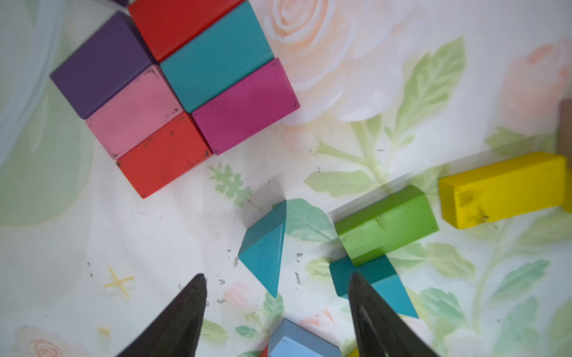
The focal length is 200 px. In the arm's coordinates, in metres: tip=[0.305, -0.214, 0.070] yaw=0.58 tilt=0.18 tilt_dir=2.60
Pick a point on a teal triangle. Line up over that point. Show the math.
Teal triangle: at (266, 250)
Going straight down, the gripper lands at: (283, 243)
Error right in the picture ≈ -0.010 m
Error up in the picture ≈ -0.005 m
Picture right, in the arm's axes = (cos(yaw), sin(yaw)) = (cos(0.58), sin(0.58)) = (0.836, 0.548)
Picture up, in the arm's axes = (-sin(yaw), cos(yaw)) = (-0.548, 0.836)
Move = error right × picture right + error up × picture up = -0.010 × (0.836, 0.548) + (-0.005) × (-0.548, 0.836) = (-0.006, -0.010) m
Target = tip + move = (0.305, -0.214) + (-0.006, -0.010) = (0.299, -0.224) m
Distance to move = √((-0.006)² + (-0.010)²) = 0.012 m
Lined up before moving (within 0.02 m)? 0.012 < 0.02, so yes
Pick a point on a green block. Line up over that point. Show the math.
Green block: at (387, 225)
Going straight down, the gripper lands at: (283, 243)
Error right in the picture ≈ 0.068 m
Error up in the picture ≈ 0.005 m
Picture right, in the arm's axes = (cos(yaw), sin(yaw)) = (cos(0.58), sin(0.58)) = (0.836, 0.548)
Picture up, in the arm's axes = (-sin(yaw), cos(yaw)) = (-0.548, 0.836)
Move = error right × picture right + error up × picture up = 0.068 × (0.836, 0.548) + 0.005 × (-0.548, 0.836) = (0.054, 0.041) m
Target = tip + move = (0.305, -0.214) + (0.054, 0.041) = (0.359, -0.173) m
Distance to move = √(0.054² + 0.041²) = 0.068 m
Lined up before moving (within 0.02 m)? 0.068 ≥ 0.02, so no
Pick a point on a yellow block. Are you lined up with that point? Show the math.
Yellow block: at (505, 188)
Going straight down, the gripper lands at: (283, 243)
Error right in the picture ≈ 0.133 m
Error up in the picture ≈ 0.031 m
Picture right, in the arm's axes = (cos(yaw), sin(yaw)) = (cos(0.58), sin(0.58)) = (0.836, 0.548)
Picture up, in the arm's axes = (-sin(yaw), cos(yaw)) = (-0.548, 0.836)
Move = error right × picture right + error up × picture up = 0.133 × (0.836, 0.548) + 0.031 × (-0.548, 0.836) = (0.094, 0.099) m
Target = tip + move = (0.305, -0.214) + (0.094, 0.099) = (0.399, -0.115) m
Distance to move = √(0.094² + 0.099²) = 0.137 m
Lined up (within 0.02 m)? 0.137 ≥ 0.02, so no
